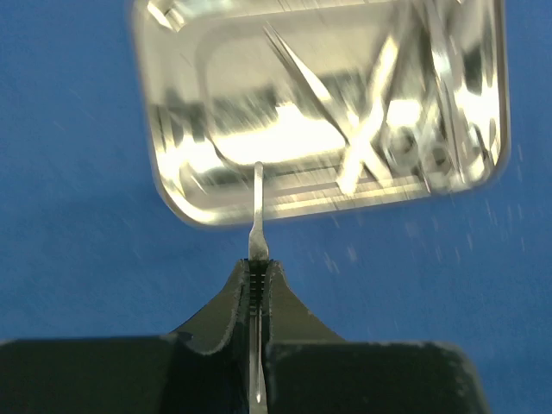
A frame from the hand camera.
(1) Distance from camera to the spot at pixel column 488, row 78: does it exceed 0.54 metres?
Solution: Nope.
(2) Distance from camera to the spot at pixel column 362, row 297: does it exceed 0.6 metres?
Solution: Nope.
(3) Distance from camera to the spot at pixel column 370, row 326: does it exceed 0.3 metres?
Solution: Nope.
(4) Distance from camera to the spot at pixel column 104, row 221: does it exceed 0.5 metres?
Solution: Nope.
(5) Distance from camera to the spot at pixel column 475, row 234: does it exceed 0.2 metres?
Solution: Yep.
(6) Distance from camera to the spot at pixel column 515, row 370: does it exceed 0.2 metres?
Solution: Yep.
